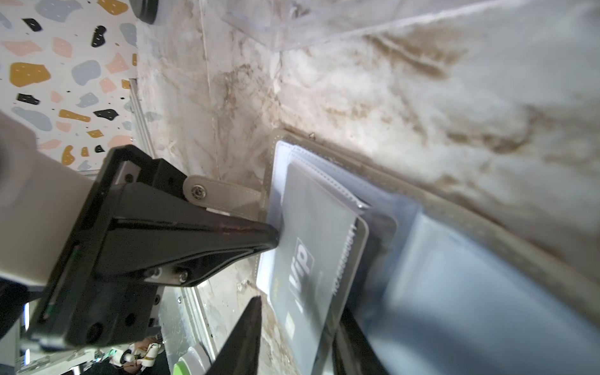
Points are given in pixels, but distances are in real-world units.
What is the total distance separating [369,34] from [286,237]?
8.7cm

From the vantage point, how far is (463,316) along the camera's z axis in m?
0.064

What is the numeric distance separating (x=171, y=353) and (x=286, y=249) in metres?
0.630

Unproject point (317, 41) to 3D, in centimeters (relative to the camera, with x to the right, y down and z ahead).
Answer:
(0.7, -5.9, 9.3)

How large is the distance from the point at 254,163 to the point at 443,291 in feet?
0.379

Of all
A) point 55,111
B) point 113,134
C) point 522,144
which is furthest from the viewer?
point 113,134

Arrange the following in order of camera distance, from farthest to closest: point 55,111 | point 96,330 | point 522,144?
1. point 55,111
2. point 96,330
3. point 522,144

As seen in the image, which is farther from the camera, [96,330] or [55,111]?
[55,111]

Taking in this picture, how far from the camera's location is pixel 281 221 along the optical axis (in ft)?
0.371

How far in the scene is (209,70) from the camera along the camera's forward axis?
0.565 feet

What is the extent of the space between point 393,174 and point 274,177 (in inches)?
2.47

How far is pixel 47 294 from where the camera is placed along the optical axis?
0.088 m

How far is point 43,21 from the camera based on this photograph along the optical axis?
34.3cm

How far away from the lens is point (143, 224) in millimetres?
100

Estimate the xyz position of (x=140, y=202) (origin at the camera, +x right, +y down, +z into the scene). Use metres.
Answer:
(-0.077, 0.007, 0.102)

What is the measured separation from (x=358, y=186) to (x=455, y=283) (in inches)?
1.58

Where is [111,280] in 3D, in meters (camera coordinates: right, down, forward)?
(-0.082, 0.038, 0.092)

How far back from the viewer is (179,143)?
263mm

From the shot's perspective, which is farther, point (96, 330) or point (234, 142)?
point (234, 142)

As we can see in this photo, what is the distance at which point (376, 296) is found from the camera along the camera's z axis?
83 mm

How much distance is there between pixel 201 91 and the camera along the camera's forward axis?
0.625 ft

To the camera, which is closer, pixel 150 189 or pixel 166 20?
pixel 150 189

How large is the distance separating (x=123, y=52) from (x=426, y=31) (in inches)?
22.71
